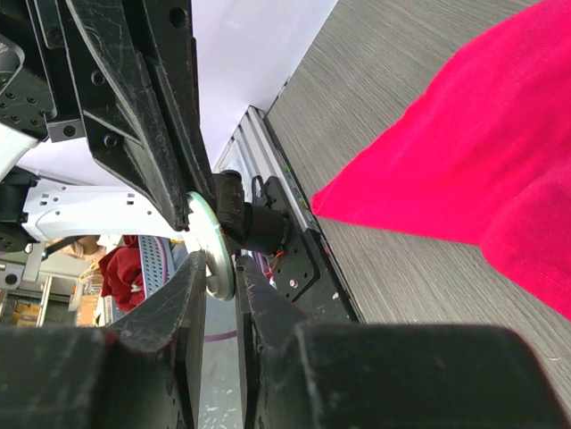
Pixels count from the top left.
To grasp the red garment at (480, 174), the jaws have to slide right.
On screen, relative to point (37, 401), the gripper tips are higher.
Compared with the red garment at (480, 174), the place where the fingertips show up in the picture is lower.
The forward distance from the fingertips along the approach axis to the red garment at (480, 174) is 132 millimeters.
